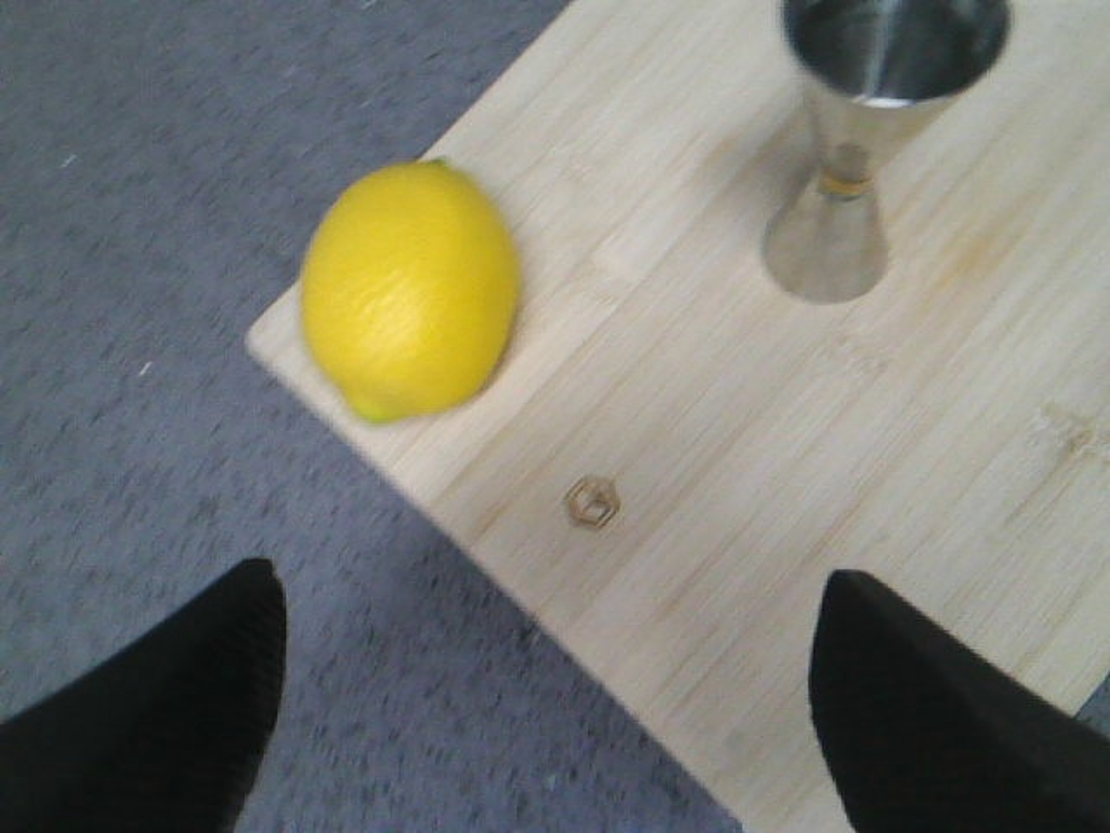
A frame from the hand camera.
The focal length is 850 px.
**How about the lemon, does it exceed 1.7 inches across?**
yep

